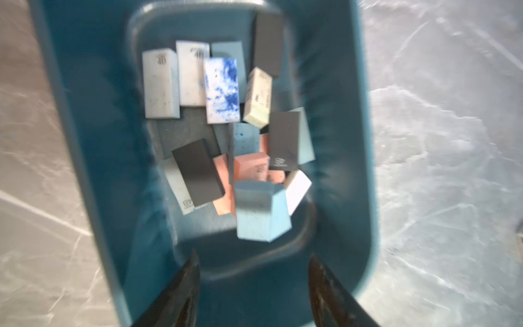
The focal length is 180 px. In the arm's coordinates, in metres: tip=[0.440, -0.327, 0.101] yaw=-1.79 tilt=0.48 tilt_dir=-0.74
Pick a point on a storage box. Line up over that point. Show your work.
Storage box: at (98, 142)
Where the gripper would land: (242, 232)
Error right in the picture ≈ -0.079 m
Error up in the picture ≈ 0.059 m
Picture right, in the arm's axes = (cos(yaw), sin(yaw)) = (cos(-1.79), sin(-1.79)) = (-0.217, -0.976)
Picture up, in the arm's axes = (-sin(yaw), cos(yaw)) = (0.976, -0.217)
Move = error right * picture right + error up * picture up = -0.079 * (-0.217, -0.976) + 0.059 * (0.976, -0.217) = (0.075, 0.064) m
Target = tip + move = (0.440, -0.327) + (0.075, 0.064) = (0.515, -0.263) m
Distance to move = sqrt(0.075^2 + 0.064^2) = 0.099 m
Already lined up (within 0.02 m)? 0.099 >= 0.02, so no
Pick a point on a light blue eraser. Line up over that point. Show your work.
Light blue eraser: at (262, 210)
Where the gripper would land: (242, 232)
Error right in the picture ≈ 0.011 m
Error up in the picture ≈ 0.018 m
Picture right, in the arm's axes = (cos(yaw), sin(yaw)) = (cos(-1.79), sin(-1.79)) = (-0.217, -0.976)
Picture up, in the arm's axes = (-sin(yaw), cos(yaw)) = (0.976, -0.217)
Move = error right * picture right + error up * picture up = 0.011 * (-0.217, -0.976) + 0.018 * (0.976, -0.217) = (0.015, -0.015) m
Target = tip + move = (0.440, -0.327) + (0.015, -0.015) = (0.455, -0.342) m
Distance to move = sqrt(0.015^2 + (-0.015)^2) = 0.021 m
Already lined up (within 0.02 m)? 0.021 >= 0.02, so no
